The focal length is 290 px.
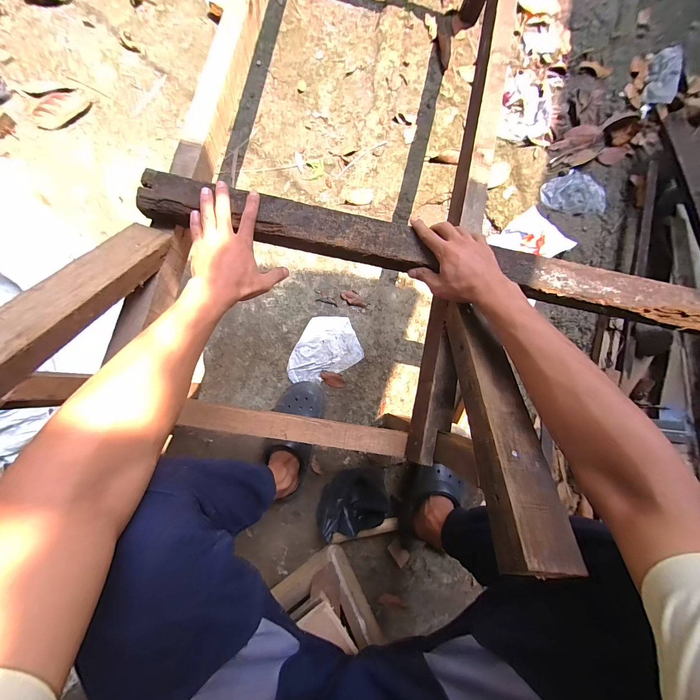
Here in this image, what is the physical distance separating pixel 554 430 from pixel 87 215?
3.423 feet

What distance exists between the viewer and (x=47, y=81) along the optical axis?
0.775 metres

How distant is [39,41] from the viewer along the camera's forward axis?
2.552 feet

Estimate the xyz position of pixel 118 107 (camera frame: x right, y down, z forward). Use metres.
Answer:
(-0.614, -0.644, 0.781)

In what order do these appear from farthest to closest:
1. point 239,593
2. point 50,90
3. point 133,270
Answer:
point 50,90, point 133,270, point 239,593

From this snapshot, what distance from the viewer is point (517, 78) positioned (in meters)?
0.906

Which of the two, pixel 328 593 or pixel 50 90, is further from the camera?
pixel 50 90

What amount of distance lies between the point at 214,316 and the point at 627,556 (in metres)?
0.425

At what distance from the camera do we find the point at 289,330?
0.758m

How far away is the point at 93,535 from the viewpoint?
179 millimetres

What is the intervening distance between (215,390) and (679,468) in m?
0.767

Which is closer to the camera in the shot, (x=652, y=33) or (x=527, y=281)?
(x=527, y=281)

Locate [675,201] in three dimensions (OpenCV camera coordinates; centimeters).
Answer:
(92.2, -41.9, 83.3)

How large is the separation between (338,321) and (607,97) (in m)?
1.140

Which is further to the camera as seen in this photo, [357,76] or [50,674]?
[357,76]

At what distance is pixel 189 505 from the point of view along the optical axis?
0.262 meters

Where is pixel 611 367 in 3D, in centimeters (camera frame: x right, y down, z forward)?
(71.9, 4.8, 81.0)

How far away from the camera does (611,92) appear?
37.35 inches

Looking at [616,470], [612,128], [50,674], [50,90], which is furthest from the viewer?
[612,128]

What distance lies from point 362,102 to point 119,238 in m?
0.808

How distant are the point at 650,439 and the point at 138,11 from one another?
1.426 meters

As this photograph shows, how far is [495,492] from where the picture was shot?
28.4 centimetres

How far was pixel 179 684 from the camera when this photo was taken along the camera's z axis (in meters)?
0.235
